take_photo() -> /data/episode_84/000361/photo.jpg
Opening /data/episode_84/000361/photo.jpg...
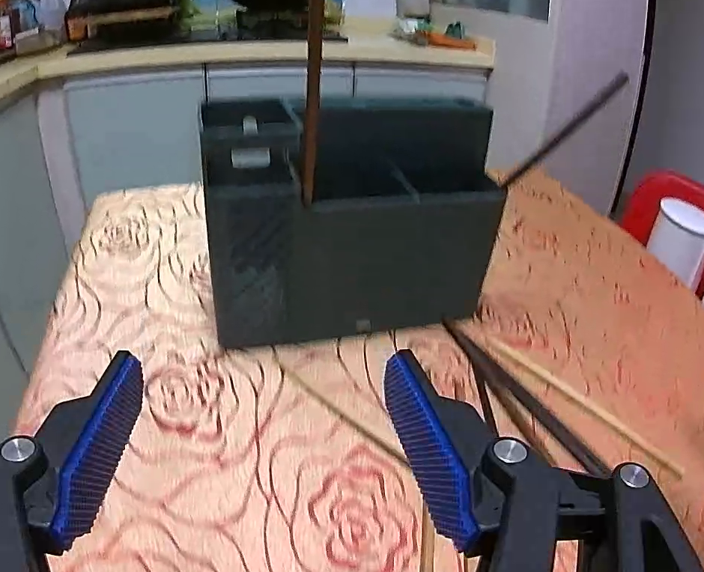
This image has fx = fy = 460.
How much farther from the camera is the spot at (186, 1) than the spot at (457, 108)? About 97.6 cm.
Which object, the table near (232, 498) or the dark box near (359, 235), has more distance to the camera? The dark box is the farther one.
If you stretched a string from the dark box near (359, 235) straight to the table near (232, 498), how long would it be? It's about 17.6 cm.
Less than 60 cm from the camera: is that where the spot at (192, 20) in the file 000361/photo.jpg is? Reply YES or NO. NO
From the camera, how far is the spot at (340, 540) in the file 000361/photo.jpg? The camera is 21.9 cm from the spot at (340, 540) in the file 000361/photo.jpg.
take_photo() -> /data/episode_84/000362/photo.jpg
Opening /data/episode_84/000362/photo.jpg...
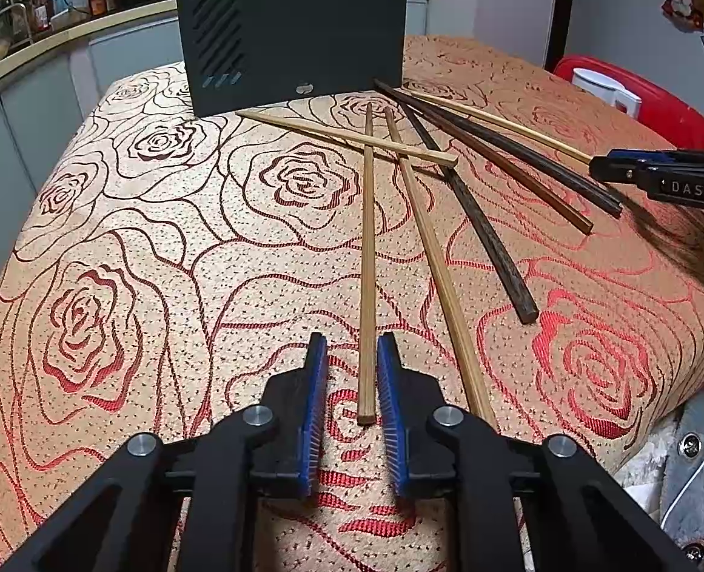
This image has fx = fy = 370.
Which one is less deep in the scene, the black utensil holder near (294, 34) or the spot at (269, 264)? I'd say the spot at (269, 264).
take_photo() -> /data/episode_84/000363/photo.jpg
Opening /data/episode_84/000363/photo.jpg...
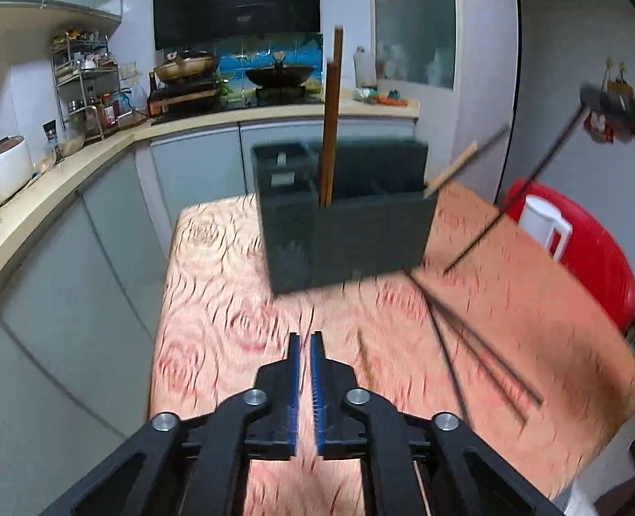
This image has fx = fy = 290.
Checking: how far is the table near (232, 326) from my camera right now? About 29.8 cm.
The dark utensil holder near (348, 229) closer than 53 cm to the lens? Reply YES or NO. YES
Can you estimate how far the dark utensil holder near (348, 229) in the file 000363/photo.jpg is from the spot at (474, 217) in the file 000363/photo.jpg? Somewhere around 36.3 cm.
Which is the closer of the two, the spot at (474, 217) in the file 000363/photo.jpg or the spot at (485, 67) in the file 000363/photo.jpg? It's the spot at (474, 217) in the file 000363/photo.jpg.
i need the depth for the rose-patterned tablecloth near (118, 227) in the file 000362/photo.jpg The depth is 18.3 cm.
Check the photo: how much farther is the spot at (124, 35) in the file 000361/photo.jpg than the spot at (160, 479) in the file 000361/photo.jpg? The spot at (124, 35) in the file 000361/photo.jpg sits 81.9 cm further back.
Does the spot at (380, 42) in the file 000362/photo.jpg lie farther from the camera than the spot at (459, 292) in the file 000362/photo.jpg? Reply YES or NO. YES
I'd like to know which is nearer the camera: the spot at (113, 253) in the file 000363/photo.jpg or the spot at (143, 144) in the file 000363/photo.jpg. I'd say the spot at (113, 253) in the file 000363/photo.jpg.
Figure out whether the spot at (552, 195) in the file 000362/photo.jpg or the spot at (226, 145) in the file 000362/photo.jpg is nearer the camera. The spot at (552, 195) in the file 000362/photo.jpg is the nearer one.
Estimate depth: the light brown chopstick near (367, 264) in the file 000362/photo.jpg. That's 16.4 cm.
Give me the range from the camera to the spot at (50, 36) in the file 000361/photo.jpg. Looks like 100.0 cm.
